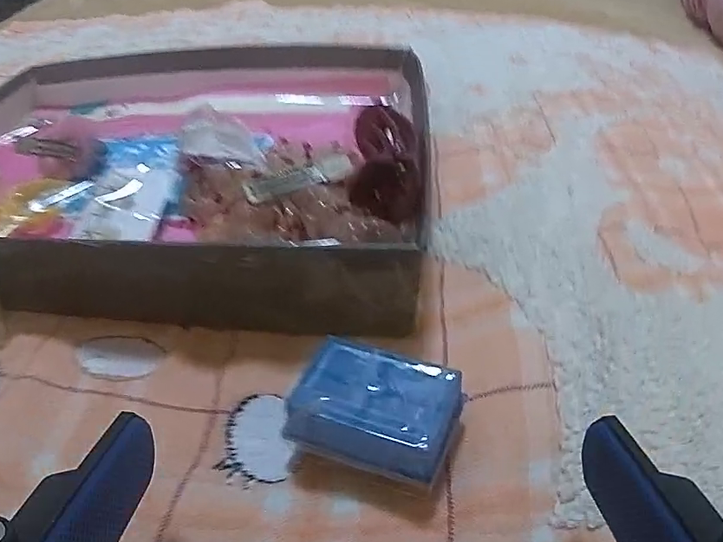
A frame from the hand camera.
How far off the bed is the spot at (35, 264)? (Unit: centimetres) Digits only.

2.2

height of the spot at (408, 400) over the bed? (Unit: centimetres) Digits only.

1.9

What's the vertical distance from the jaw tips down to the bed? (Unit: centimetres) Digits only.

1.8

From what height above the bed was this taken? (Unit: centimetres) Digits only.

12.8

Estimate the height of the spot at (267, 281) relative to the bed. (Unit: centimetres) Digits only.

1.9

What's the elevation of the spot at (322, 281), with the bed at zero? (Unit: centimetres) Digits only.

1.9

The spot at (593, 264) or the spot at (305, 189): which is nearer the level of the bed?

spot at (593, 264)

